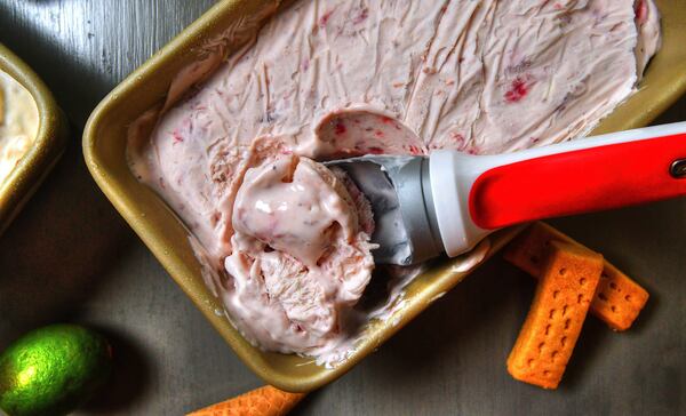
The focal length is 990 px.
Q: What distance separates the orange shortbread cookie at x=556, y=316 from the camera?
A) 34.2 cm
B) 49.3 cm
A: B
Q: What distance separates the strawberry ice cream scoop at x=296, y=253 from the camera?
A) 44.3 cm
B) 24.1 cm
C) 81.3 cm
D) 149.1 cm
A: A
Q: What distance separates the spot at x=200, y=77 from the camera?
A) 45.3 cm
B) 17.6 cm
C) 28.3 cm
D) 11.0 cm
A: A
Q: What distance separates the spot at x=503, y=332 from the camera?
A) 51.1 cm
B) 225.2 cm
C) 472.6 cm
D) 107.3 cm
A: A
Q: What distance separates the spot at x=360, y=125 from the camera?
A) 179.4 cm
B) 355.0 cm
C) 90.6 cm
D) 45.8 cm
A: D
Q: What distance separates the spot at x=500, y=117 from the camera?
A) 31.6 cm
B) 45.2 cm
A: B
